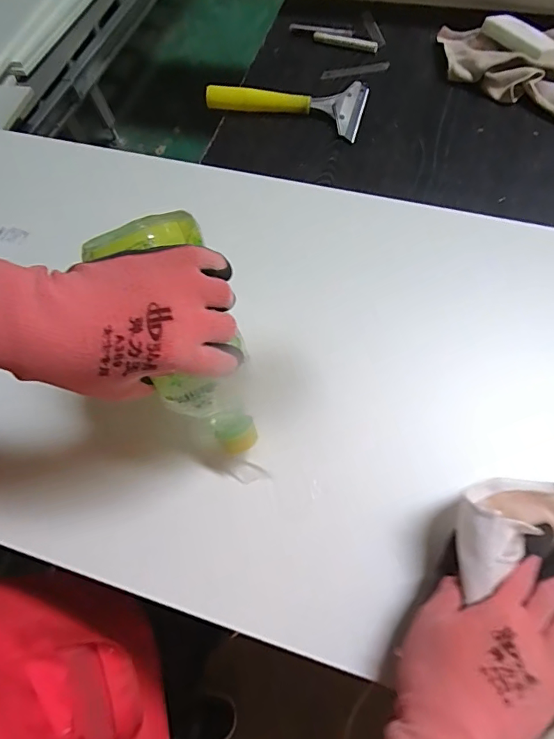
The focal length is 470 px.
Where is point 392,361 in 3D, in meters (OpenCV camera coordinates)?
(0.158, -0.016, 0.628)

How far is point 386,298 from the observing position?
0.589 metres

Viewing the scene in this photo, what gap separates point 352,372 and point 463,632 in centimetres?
38.6

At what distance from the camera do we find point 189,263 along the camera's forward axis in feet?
0.899

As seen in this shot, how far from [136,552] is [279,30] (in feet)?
2.409

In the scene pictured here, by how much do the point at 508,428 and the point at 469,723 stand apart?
39.9 cm

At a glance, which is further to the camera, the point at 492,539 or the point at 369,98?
the point at 369,98

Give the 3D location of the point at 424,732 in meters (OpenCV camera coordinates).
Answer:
(0.081, 0.193, 0.282)

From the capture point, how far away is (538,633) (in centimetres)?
31.8

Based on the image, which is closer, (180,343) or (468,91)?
(180,343)

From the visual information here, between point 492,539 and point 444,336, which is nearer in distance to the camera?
point 492,539

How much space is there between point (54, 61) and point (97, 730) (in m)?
1.793

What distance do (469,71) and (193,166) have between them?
0.409m

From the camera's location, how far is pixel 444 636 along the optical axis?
0.307 m

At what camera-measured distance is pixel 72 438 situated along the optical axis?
0.426 m

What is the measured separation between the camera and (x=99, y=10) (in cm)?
147.0

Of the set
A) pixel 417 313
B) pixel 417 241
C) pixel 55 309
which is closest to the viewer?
pixel 55 309

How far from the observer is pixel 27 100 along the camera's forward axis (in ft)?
4.140

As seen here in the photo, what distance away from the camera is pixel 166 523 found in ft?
1.297

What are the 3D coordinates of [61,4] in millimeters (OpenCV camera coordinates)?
(-722, -1228, 1431)

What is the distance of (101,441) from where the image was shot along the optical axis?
421 millimetres

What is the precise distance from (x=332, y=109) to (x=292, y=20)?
23.8cm

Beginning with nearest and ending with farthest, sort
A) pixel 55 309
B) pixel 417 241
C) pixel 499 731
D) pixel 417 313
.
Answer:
pixel 55 309 < pixel 499 731 < pixel 417 241 < pixel 417 313
